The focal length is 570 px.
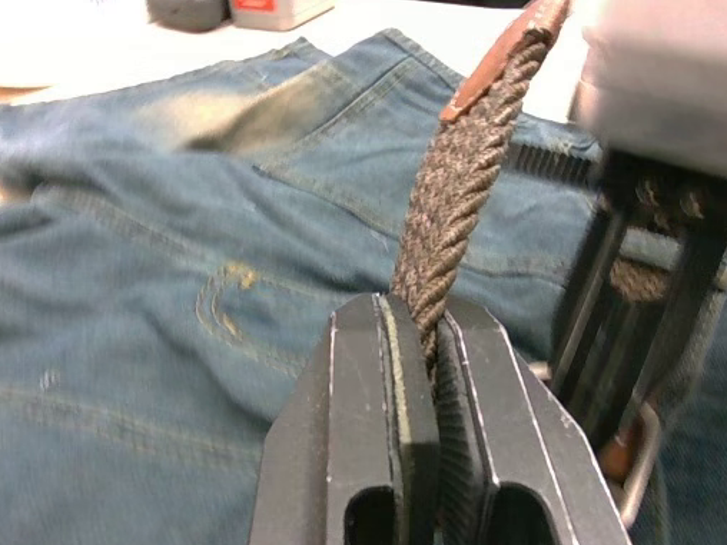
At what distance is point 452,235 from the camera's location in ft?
0.272

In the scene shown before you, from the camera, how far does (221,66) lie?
50.5 cm

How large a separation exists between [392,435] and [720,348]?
192 millimetres

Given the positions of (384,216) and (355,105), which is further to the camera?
(355,105)

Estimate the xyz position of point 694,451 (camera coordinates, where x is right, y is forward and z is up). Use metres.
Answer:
(0.105, 0.173, -0.057)

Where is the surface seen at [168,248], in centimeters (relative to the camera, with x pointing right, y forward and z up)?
(-9.3, 27.1, 1.1)

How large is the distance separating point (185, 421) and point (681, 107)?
0.578 feet

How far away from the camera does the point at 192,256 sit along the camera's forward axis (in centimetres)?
26.5

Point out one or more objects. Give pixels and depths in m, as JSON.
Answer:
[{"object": "braided belt", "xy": [475, 160], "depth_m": 0.087}, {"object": "denim shorts", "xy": [138, 302], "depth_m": 0.249}]

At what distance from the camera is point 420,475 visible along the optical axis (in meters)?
0.061

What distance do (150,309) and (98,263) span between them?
0.149 feet

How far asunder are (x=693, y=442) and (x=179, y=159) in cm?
27.7

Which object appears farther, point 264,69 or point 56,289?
point 264,69

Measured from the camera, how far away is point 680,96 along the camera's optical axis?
0.092 m

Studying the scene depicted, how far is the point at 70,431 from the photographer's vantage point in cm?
20.0

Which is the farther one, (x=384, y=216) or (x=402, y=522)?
(x=384, y=216)

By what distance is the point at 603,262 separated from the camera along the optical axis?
13.8 cm

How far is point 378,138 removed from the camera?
14.87 inches
